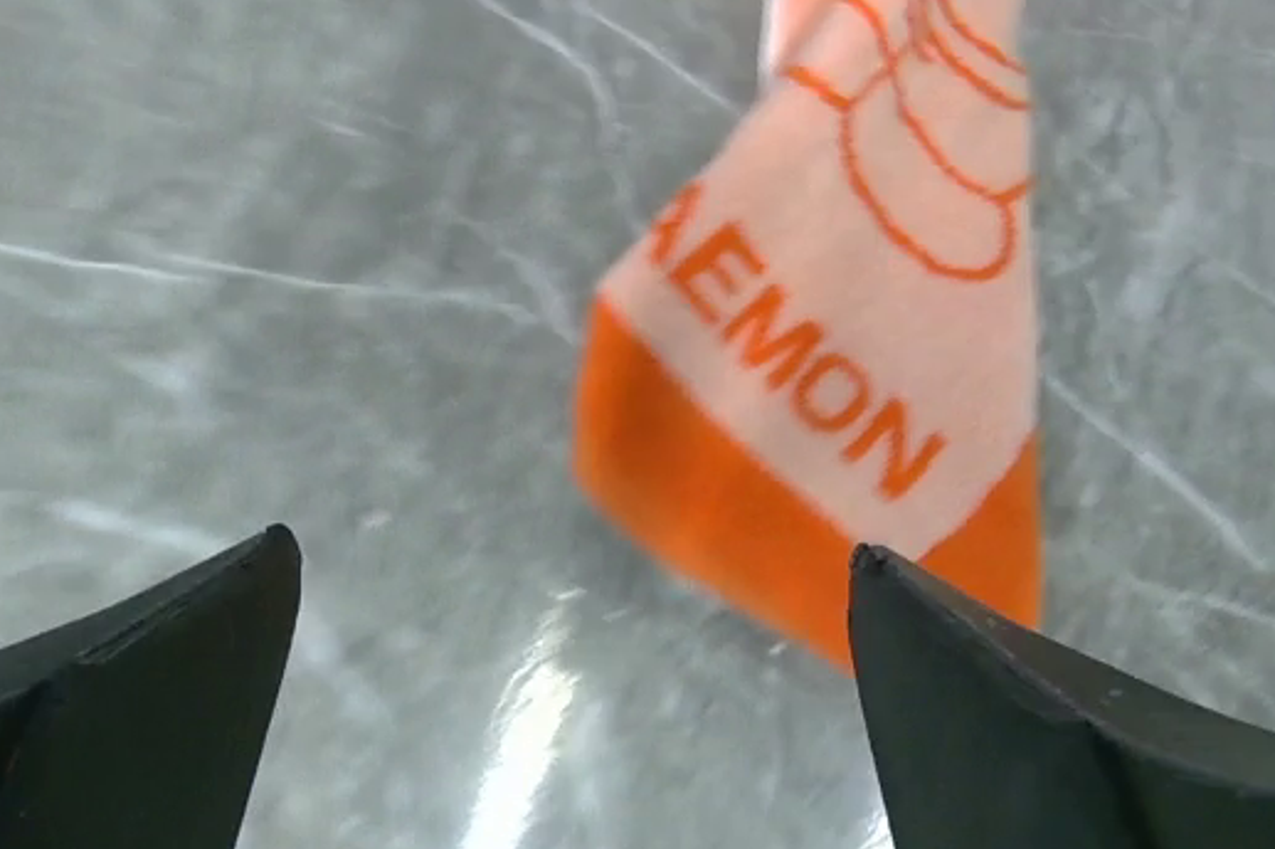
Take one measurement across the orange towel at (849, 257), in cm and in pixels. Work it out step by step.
Actual size ≈ 14.4 cm
Endpoints: (621, 262), (1030, 254)
Apparent size = √((1030 − 621)² + (262 − 254)²) = 409 px
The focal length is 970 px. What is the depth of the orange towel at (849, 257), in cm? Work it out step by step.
Depth = focal length × actual size ÷ apparent size = 970 × 14.4 ÷ 409 = 34.2 cm
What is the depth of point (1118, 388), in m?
0.350
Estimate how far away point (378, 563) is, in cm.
36.4
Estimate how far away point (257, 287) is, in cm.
38.0
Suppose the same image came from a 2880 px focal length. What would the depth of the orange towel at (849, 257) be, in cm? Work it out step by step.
Depth = focal length × actual size ÷ apparent size = 2880 × 14.4 ÷ 409 = 101.4 cm
